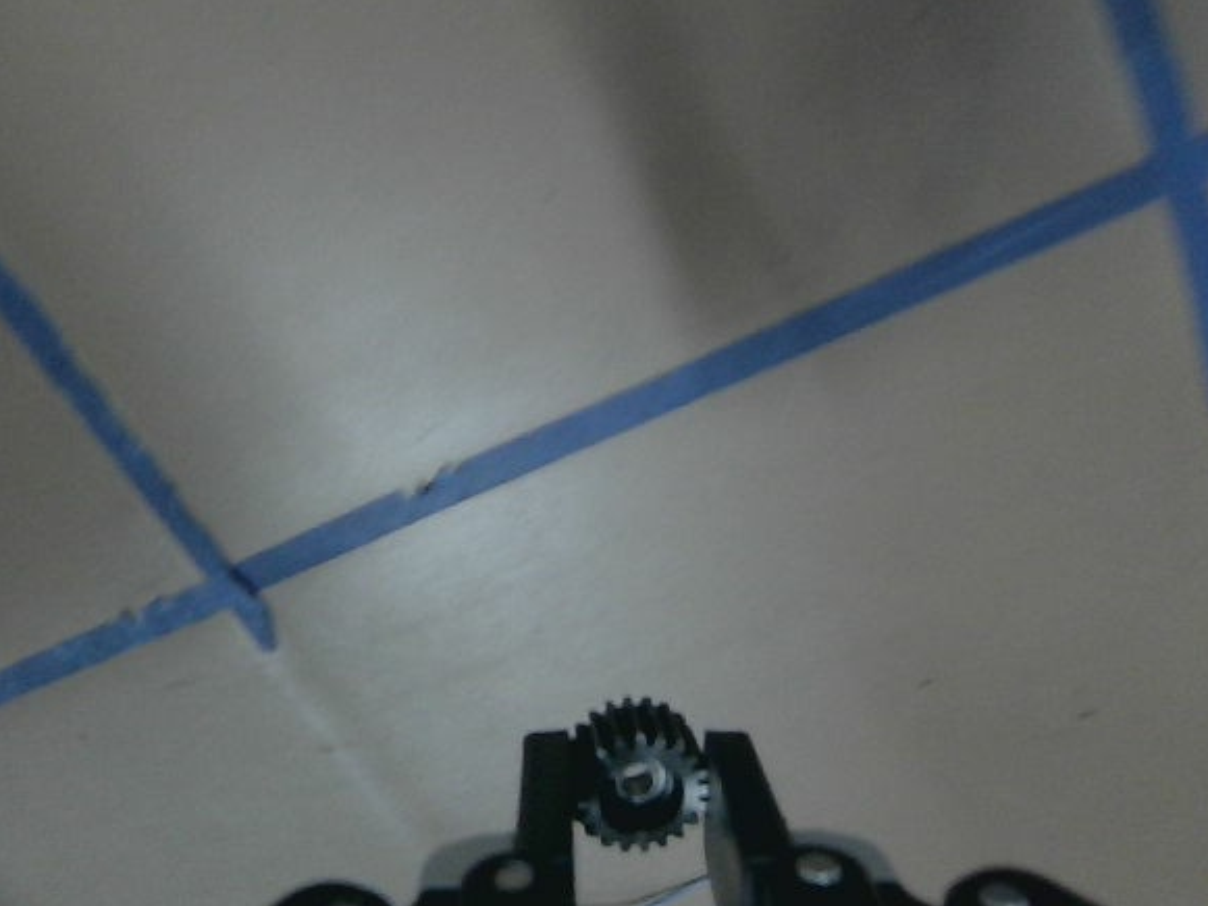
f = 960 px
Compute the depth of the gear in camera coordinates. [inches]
5.7
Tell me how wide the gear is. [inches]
0.7
